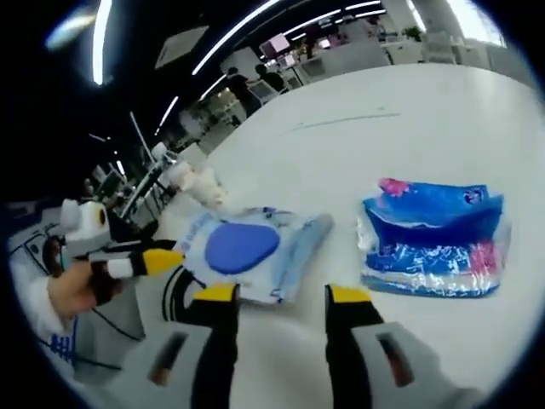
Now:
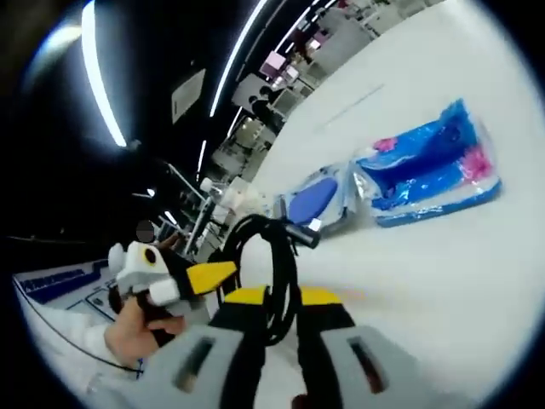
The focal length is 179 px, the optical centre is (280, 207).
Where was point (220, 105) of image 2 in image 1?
[206, 66]
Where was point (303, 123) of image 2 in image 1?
[285, 113]
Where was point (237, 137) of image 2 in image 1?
[208, 103]
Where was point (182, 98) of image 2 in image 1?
[174, 47]
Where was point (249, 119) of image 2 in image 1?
[226, 89]
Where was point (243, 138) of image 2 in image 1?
[214, 105]
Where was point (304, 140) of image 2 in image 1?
[282, 132]
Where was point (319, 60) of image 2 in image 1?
[323, 59]
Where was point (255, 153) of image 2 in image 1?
[219, 124]
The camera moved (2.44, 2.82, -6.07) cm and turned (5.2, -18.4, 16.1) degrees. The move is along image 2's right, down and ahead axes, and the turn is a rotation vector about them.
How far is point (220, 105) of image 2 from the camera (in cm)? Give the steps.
In image 1: (206, 66)
Lens distortion: too large to triangulate
Depth by eye: about 471.4 cm
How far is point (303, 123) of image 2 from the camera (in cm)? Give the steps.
In image 1: (285, 113)
Lens distortion: too large to triangulate
Depth by eye: about 64.9 cm
